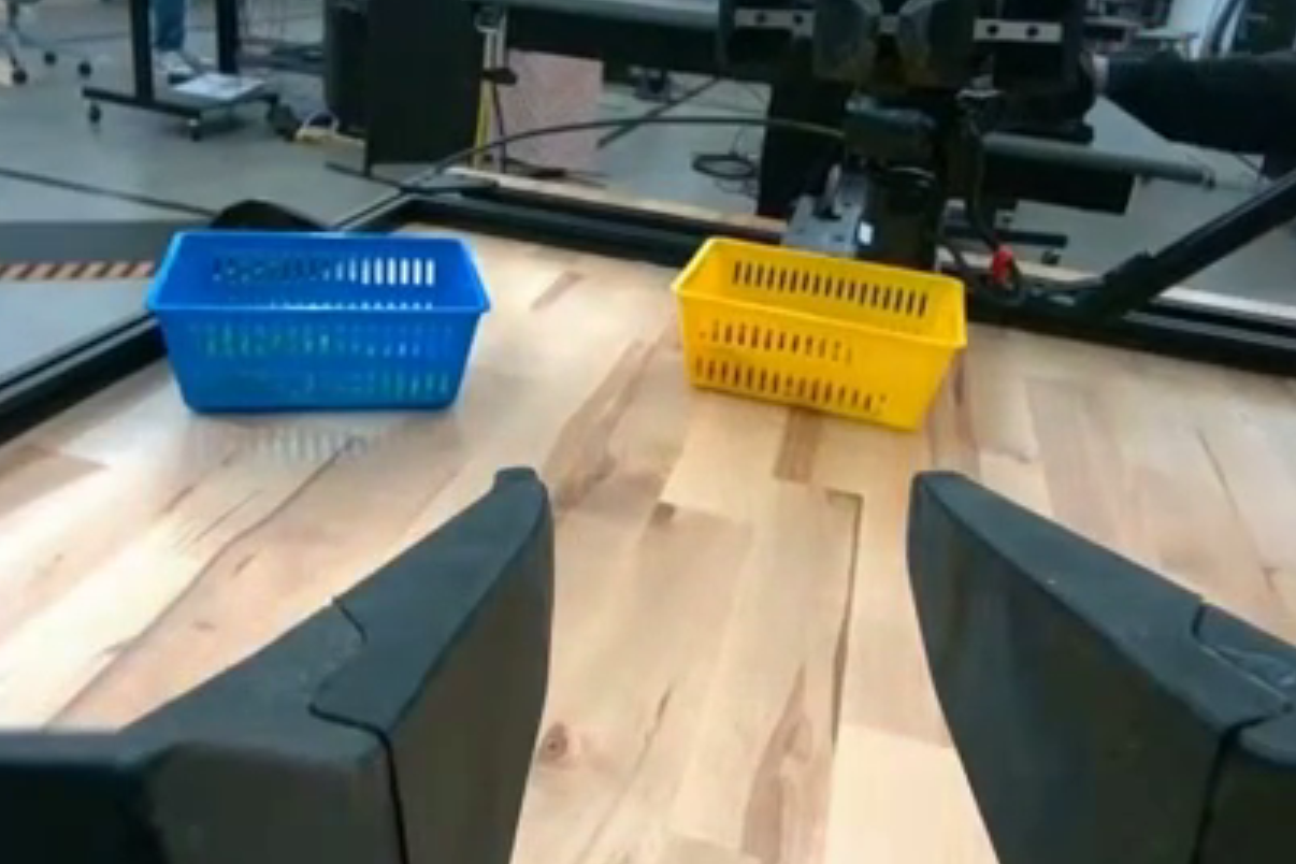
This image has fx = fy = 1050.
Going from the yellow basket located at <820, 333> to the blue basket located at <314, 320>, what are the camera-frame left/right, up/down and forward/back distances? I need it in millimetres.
239 to the left, 6 up, 63 back
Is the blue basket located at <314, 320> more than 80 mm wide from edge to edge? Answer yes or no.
Yes
